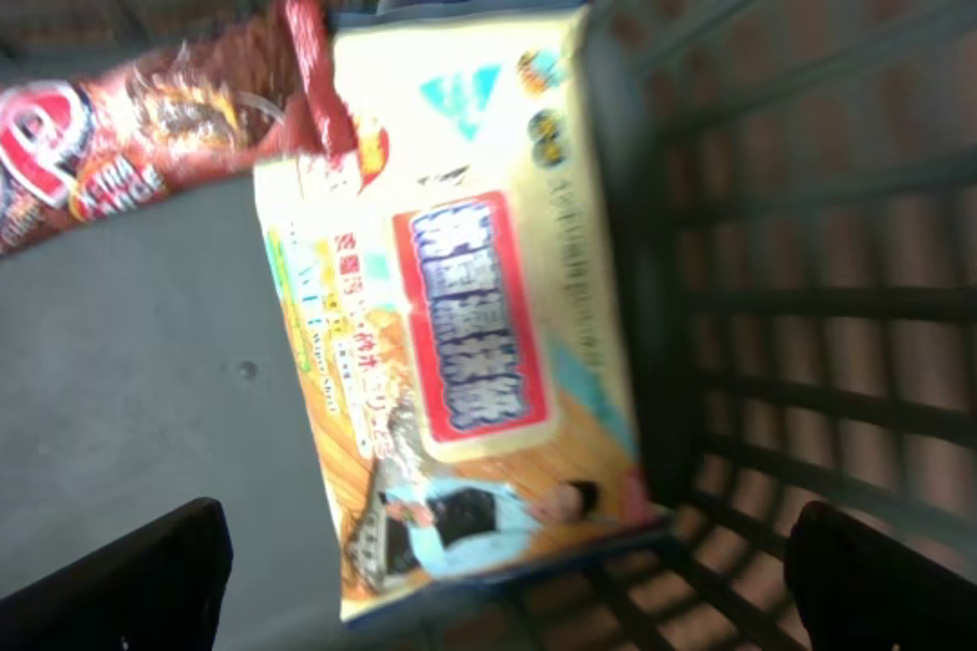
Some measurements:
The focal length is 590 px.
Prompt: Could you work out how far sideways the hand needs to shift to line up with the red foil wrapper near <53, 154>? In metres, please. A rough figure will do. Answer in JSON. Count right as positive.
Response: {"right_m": -0.15}

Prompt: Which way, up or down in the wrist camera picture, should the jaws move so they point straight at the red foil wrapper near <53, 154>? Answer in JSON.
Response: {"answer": "up"}

